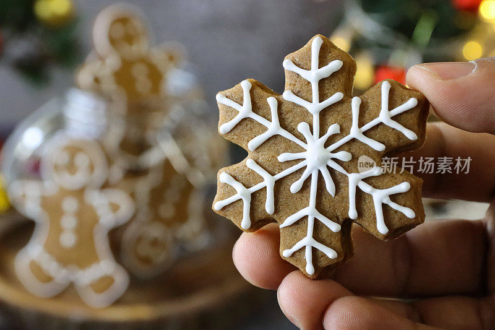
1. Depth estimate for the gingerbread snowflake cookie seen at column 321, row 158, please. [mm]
225mm
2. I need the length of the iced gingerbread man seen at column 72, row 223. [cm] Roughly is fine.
9cm
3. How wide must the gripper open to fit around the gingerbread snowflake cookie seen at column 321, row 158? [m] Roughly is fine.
0.06m
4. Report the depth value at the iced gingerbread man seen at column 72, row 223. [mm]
365mm
